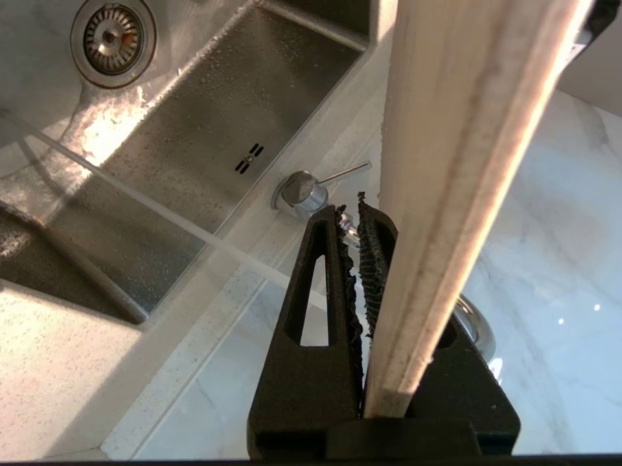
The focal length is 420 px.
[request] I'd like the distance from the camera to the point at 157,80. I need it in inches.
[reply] about 22.8 inches
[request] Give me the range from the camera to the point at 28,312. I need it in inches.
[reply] about 12.5 inches
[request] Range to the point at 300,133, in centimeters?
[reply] about 57.4 centimeters
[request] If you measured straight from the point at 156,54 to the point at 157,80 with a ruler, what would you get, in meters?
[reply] about 0.035 meters
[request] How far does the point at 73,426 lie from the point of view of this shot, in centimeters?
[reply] about 45.1 centimeters
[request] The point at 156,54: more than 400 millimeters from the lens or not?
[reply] yes
